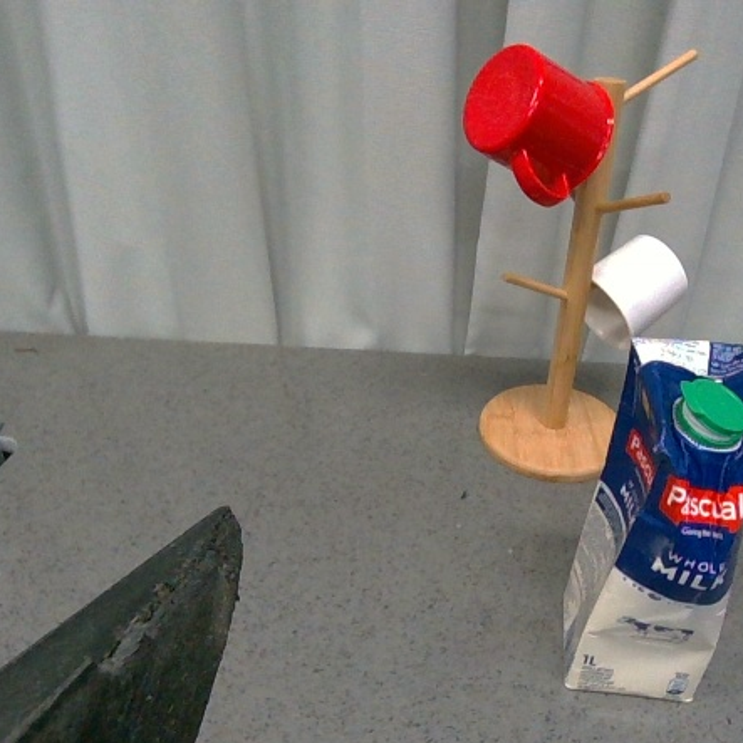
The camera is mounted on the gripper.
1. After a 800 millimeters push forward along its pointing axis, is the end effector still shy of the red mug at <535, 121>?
nope
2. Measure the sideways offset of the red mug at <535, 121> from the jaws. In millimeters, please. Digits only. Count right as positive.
39
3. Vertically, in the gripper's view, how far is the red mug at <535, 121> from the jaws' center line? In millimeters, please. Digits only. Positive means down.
-20
